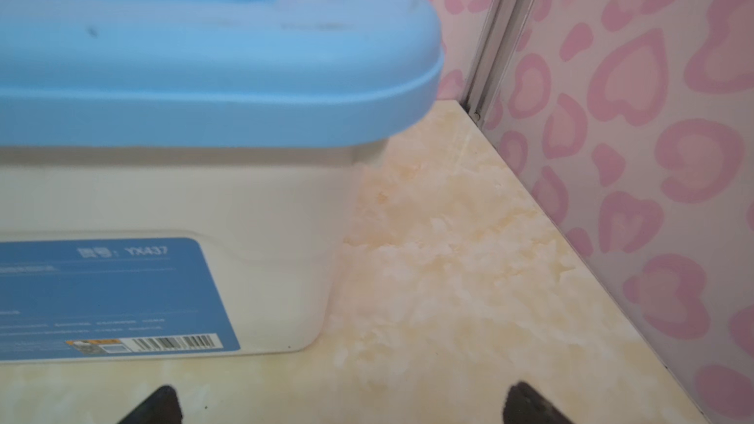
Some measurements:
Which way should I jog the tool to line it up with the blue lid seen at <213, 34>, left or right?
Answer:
Left.
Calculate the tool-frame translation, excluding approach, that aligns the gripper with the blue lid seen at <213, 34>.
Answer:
23 mm to the left, then 88 mm up.
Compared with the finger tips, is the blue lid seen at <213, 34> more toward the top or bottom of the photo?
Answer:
Top.
